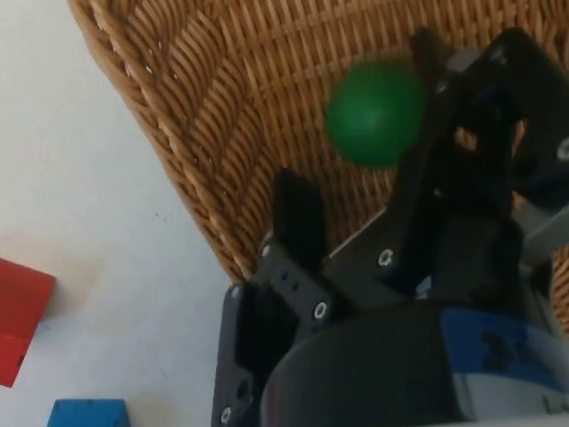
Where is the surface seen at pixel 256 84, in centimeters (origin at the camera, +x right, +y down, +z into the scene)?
(-1.2, -5.7, 29.7)

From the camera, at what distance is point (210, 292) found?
0.407 meters

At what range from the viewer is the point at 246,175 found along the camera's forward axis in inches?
11.72

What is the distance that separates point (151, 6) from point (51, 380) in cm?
31.7

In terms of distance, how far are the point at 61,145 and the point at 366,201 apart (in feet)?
0.511

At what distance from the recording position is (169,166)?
26.2 cm

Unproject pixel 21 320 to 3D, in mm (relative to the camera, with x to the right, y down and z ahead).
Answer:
(-144, 59, 371)

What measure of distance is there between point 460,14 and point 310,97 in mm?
71

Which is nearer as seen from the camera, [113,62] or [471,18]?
[113,62]

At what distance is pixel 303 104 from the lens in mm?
303

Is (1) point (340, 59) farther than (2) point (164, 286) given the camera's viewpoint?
No

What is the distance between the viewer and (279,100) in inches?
11.88

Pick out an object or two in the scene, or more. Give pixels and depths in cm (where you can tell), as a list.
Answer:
- basket (150,104): 24.5 cm
- ball (374,113)

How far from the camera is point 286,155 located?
0.319 metres

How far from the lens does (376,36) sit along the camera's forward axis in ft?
0.927

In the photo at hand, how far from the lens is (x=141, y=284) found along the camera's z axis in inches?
15.89

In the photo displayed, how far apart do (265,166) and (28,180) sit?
0.132 m

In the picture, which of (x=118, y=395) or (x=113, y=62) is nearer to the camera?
(x=113, y=62)
